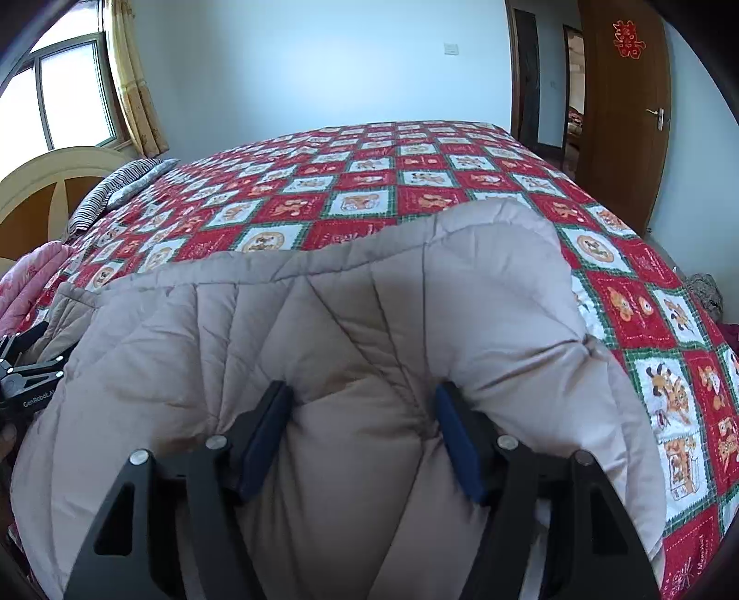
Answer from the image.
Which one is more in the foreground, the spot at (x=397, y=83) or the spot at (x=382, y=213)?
The spot at (x=382, y=213).
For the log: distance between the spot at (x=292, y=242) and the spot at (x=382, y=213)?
11.0 centimeters.
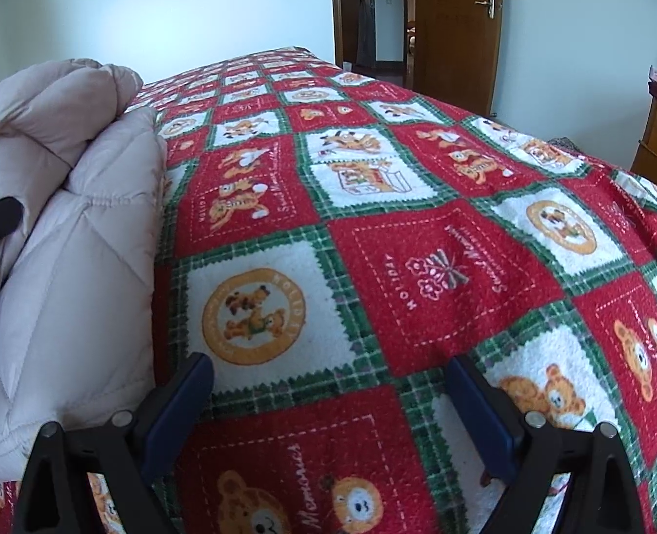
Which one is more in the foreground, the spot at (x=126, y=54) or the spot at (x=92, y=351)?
The spot at (x=92, y=351).
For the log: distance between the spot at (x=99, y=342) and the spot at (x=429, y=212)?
18.3 centimeters.
